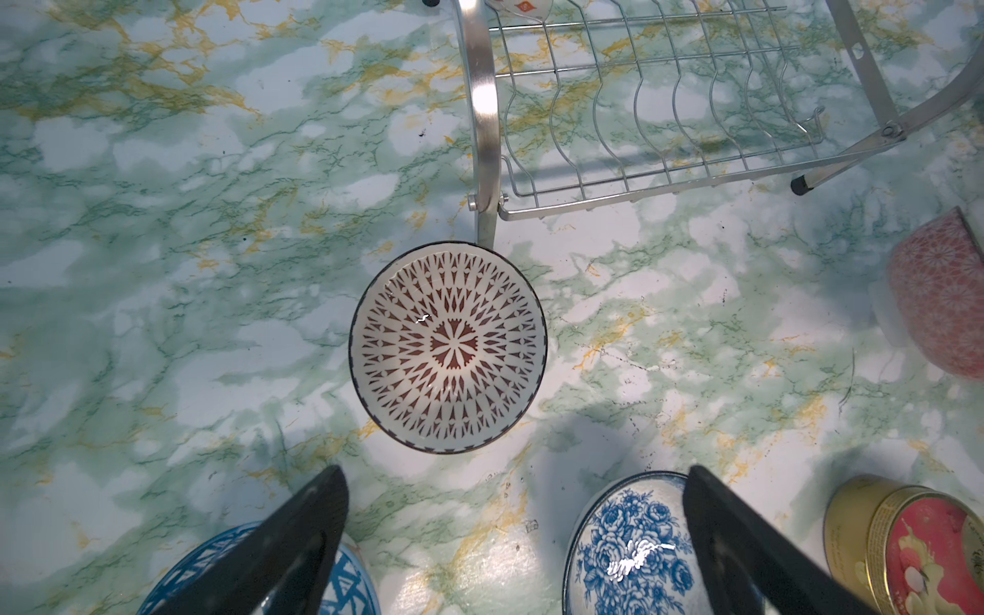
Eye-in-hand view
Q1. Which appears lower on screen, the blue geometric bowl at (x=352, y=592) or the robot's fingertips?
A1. the blue geometric bowl at (x=352, y=592)

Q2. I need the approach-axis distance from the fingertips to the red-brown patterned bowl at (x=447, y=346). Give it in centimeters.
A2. about 14.1 cm

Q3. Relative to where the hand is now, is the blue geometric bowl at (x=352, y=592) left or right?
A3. left

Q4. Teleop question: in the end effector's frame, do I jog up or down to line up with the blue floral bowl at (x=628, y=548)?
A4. down

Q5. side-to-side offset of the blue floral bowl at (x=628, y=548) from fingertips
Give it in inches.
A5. right: 3.3 in

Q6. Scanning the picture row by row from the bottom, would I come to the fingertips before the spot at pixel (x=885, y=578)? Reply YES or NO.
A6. NO

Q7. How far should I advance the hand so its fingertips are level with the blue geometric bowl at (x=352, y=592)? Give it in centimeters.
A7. about 3.2 cm

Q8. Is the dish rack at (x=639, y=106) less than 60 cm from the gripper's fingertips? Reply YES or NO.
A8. YES

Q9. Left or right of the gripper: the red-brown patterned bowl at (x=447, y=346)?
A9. left

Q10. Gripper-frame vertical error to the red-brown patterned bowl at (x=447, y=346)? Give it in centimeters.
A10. down: 5.7 cm

